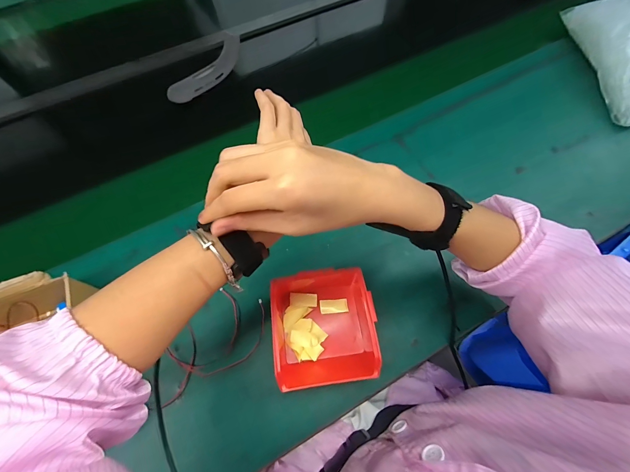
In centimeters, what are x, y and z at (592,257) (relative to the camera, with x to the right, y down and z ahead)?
(25.7, 2.0, 26.2)

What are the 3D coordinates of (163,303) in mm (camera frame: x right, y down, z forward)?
(-104, 47, 195)

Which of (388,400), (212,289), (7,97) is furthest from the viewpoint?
(7,97)

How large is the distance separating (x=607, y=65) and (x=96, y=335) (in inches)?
35.02

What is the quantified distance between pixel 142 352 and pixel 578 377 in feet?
1.115

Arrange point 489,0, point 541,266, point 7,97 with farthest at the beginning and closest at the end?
point 7,97
point 489,0
point 541,266

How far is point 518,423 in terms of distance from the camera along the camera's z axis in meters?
0.248

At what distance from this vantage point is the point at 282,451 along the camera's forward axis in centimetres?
37.3

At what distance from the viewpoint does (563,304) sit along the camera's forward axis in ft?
0.820

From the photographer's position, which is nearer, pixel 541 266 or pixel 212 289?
pixel 212 289

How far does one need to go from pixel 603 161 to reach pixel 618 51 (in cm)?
21.5

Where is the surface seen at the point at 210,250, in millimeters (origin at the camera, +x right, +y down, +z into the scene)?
(-79, 11, 215)

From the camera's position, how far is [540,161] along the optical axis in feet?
1.744

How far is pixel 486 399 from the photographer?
11.05 inches

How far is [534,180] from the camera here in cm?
53.7

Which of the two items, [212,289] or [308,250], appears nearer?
[212,289]

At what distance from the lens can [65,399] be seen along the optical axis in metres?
0.151

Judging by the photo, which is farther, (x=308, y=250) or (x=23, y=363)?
(x=308, y=250)

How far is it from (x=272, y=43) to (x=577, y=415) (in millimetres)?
1821

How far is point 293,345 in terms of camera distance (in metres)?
0.377

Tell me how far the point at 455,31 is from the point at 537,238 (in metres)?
1.207

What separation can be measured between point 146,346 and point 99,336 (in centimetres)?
2.8

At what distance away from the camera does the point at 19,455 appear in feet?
0.432
